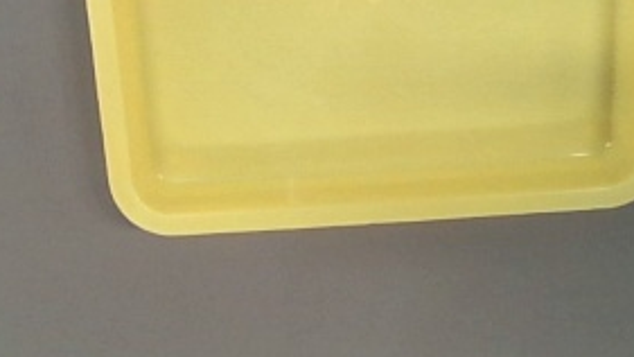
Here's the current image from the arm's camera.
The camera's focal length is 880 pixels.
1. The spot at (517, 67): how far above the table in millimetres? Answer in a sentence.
The spot at (517, 67) is 0 mm above the table.
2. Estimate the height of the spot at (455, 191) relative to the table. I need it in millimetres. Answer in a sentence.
Relative to the table, the height of the spot at (455, 191) is 23 mm.
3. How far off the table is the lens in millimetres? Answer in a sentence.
The camera is 518 mm above the table.
